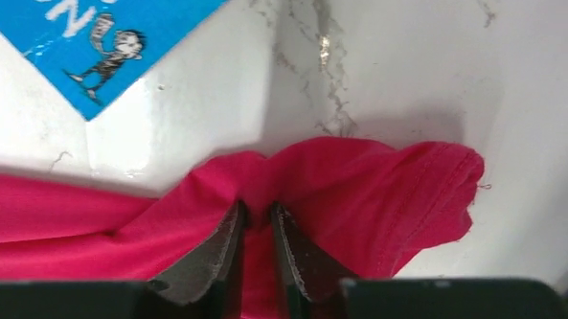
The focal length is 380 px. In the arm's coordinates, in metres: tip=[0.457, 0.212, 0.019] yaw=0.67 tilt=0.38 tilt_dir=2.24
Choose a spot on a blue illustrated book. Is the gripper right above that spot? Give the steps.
Blue illustrated book: pixel (93, 3)
Spot straight below the gripper: (257, 212)
Gap right in the picture: about -0.036 m
Gap up in the picture: about 0.080 m
Picture right, in the arm's axes = (cos(yaw), sin(yaw)) = (cos(0.67), sin(0.67)) = (0.784, 0.621)
Picture up, in the arm's axes = (-sin(yaw), cos(yaw)) = (-0.621, 0.784)
Move = gap right * picture right + gap up * picture up = -0.036 * (0.784, 0.621) + 0.080 * (-0.621, 0.784) = (-0.078, 0.040) m
Target = tip + move = (0.457, 0.212) + (-0.078, 0.040) = (0.379, 0.252) m
Length of the move = sqrt((-0.078)^2 + 0.040^2) = 0.088 m
Lined up (within 0.02 m)? 0.088 >= 0.02, so no
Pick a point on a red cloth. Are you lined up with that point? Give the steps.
Red cloth: pixel (375, 204)
Spot straight below the gripper: (257, 212)
Gap right in the picture: about 0.046 m
Gap up in the picture: about 0.006 m
Picture right, in the arm's axes = (cos(yaw), sin(yaw)) = (cos(0.67), sin(0.67)) = (0.784, 0.621)
Picture up, in the arm's axes = (-sin(yaw), cos(yaw)) = (-0.621, 0.784)
Move = gap right * picture right + gap up * picture up = 0.046 * (0.784, 0.621) + 0.006 * (-0.621, 0.784) = (0.032, 0.033) m
Target = tip + move = (0.457, 0.212) + (0.032, 0.033) = (0.489, 0.245) m
Length of the move = sqrt(0.032^2 + 0.033^2) = 0.046 m
Lined up (within 0.02 m)? 0.046 >= 0.02, so no
